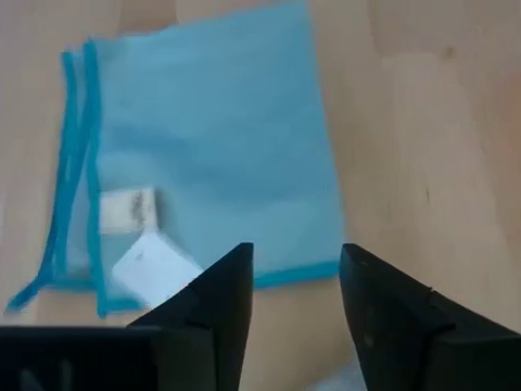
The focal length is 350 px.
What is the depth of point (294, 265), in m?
0.20
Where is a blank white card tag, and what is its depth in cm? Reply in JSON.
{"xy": [153, 270], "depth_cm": 21.5}
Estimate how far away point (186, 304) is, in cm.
6.6
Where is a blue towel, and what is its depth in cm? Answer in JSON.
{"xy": [194, 124], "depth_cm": 23.9}
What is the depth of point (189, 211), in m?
0.22
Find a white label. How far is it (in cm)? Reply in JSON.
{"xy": [127, 205], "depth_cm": 22.9}
